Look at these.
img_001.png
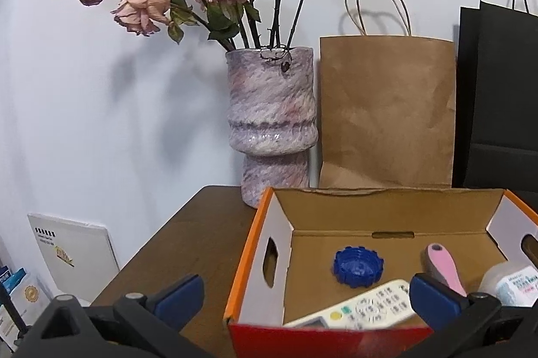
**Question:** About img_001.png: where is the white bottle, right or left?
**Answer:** right

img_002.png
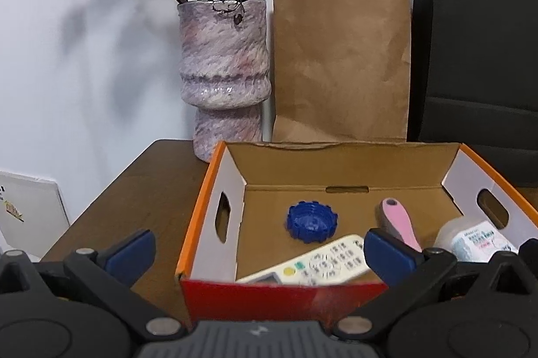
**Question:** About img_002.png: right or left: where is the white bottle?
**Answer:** right

